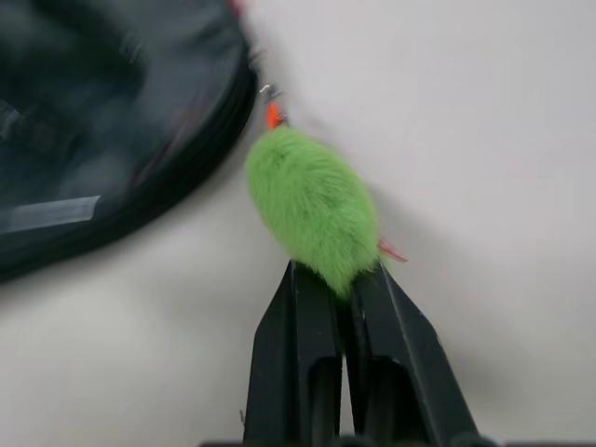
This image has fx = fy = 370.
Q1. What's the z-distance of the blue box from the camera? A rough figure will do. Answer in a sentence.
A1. I can't answer that: there isn't a blue box in the photo.

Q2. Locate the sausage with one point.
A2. I can't find the sausage in this picture.

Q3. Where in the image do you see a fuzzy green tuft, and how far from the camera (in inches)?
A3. (x=312, y=205), 3 inches

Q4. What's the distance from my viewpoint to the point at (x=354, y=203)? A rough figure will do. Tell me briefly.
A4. Around 3 inches.

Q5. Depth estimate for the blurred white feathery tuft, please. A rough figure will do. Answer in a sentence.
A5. I'd need a view that shows the blurred white feathery tuft, and this one doesn't.

